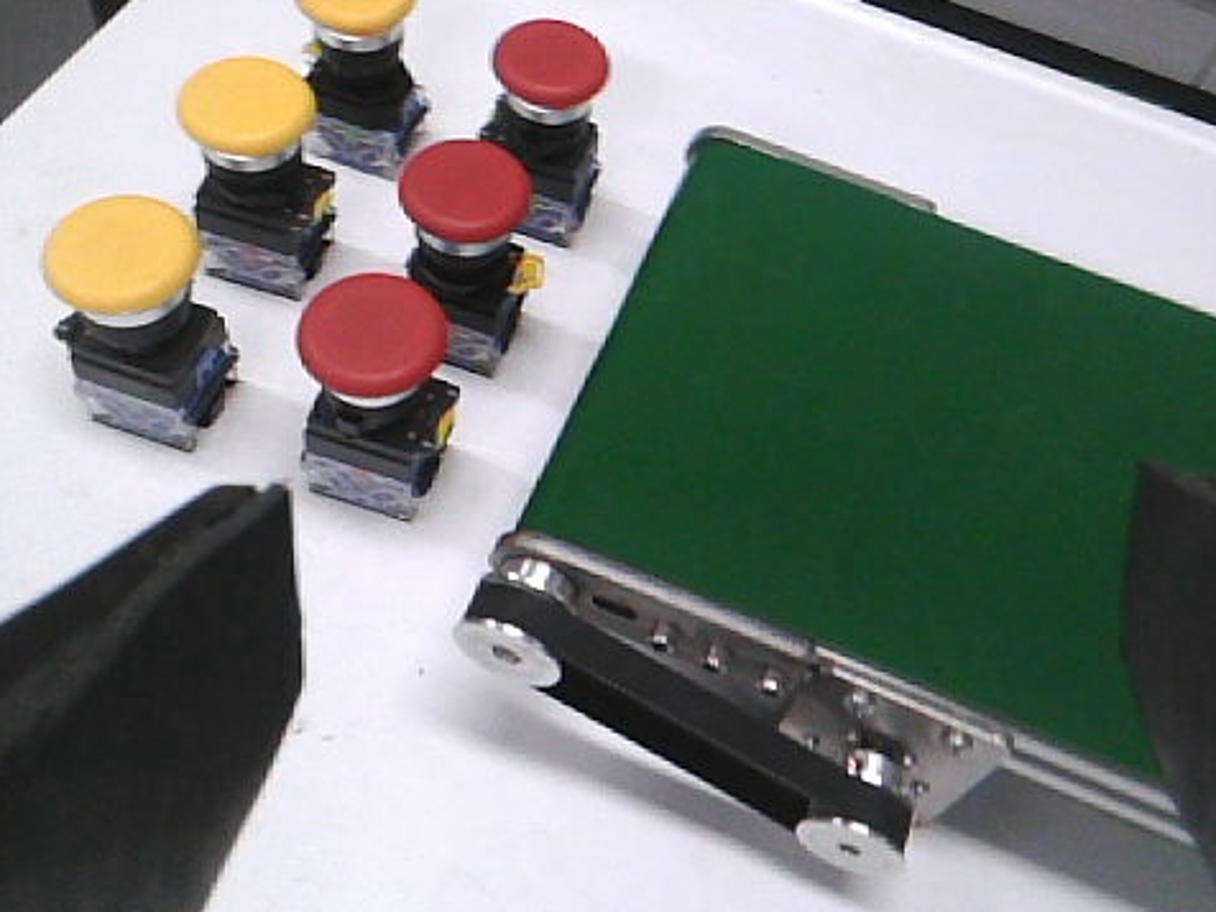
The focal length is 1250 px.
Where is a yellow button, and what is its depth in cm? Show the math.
Position in the image: (246, 111)
Opposite edges: (180, 96), (313, 121)
Apparent size = sqrt((313 - 180)^2 + (121 - 96)^2) = 135 px
True size: about 3.7 cm
Distance from the camera = focal length * true size / apparent size = 1250 * 3.7 / 135 = 34.3 cm
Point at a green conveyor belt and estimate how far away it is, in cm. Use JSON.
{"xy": [966, 458], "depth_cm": 34.1}
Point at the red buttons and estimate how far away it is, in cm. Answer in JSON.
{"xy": [468, 192], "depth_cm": 35.9}
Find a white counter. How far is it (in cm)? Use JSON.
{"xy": [535, 793], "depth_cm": 33.5}
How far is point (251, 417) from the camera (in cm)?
38.6
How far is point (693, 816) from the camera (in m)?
0.338
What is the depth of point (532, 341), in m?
0.421
